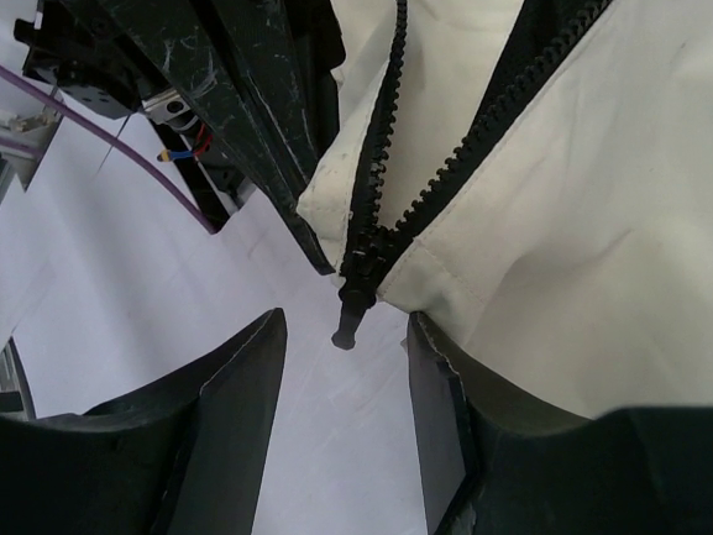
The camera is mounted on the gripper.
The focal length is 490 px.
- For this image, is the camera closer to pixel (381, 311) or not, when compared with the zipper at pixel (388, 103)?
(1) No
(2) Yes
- (1) No
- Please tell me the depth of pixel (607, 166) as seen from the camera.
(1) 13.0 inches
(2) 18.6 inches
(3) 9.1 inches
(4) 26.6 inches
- (3) 9.1 inches
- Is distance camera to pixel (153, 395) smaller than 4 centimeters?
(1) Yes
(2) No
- (2) No
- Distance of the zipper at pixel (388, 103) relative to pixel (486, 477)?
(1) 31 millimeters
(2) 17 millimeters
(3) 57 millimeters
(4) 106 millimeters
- (4) 106 millimeters
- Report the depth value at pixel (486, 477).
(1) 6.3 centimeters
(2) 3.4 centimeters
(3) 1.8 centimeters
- (1) 6.3 centimeters
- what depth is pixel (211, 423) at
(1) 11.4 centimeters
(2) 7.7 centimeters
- (2) 7.7 centimeters
